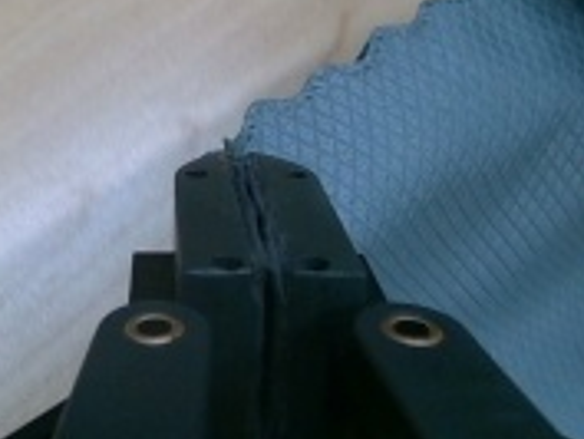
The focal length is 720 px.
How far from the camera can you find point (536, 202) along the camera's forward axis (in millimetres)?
153

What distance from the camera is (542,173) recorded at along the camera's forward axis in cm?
15.2

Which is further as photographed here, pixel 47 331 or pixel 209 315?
pixel 47 331

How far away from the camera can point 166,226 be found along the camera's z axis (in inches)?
6.47

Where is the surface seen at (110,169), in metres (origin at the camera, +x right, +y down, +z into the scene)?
(-0.043, -0.012, 0.165)

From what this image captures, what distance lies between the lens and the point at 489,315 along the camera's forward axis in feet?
0.52

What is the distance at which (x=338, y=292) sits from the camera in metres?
0.08

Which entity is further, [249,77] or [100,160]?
[249,77]

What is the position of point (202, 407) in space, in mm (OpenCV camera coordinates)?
(-8, 16, 61)

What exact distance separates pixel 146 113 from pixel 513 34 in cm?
8.5

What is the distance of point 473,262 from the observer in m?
0.15

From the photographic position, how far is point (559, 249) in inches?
6.55

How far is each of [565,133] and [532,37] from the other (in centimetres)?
2.1

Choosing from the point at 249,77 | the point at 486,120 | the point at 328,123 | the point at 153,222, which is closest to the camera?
the point at 328,123

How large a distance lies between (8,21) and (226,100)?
2.38 inches

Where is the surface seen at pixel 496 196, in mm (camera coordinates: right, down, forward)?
(39, -5, 147)

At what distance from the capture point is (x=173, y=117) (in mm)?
178

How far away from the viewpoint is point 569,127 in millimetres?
148

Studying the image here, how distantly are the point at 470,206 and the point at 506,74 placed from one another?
26 millimetres

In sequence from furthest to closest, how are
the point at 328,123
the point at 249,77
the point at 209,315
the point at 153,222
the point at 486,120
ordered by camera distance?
the point at 249,77 > the point at 153,222 > the point at 486,120 > the point at 328,123 > the point at 209,315

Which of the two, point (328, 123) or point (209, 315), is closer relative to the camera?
point (209, 315)

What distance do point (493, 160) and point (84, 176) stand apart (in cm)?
8.8
